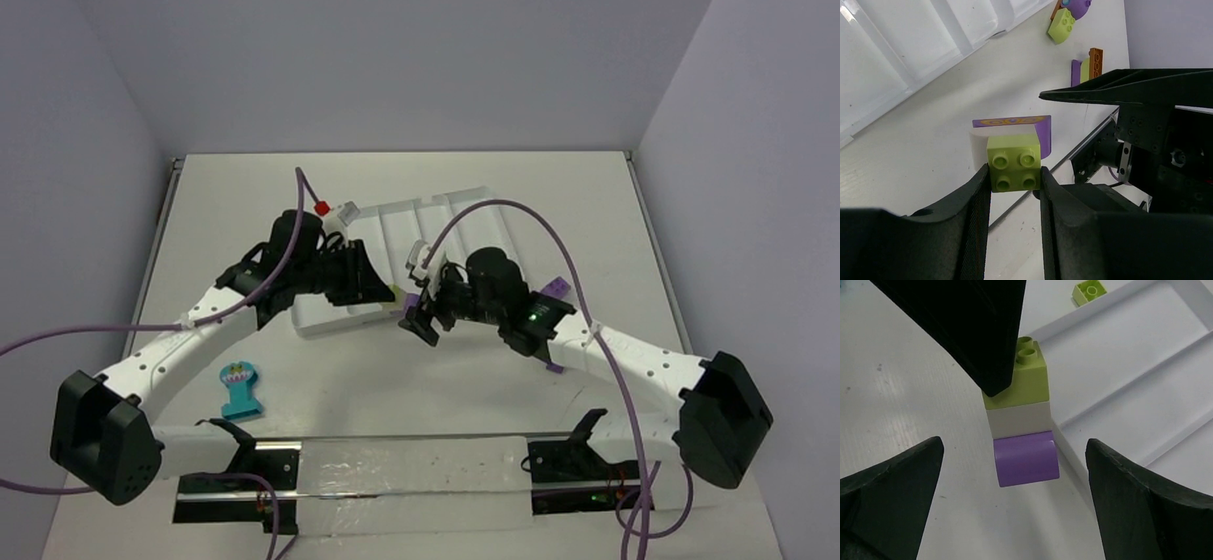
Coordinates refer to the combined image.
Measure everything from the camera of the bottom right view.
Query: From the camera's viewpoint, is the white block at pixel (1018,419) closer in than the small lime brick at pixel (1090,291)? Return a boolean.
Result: True
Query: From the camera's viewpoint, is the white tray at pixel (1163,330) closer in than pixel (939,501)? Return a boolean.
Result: False
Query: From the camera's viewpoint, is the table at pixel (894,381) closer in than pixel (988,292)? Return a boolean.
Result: False
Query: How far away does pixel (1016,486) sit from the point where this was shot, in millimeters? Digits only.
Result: 304
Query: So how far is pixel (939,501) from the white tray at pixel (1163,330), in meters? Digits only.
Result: 0.34
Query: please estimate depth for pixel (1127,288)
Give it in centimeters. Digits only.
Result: 35
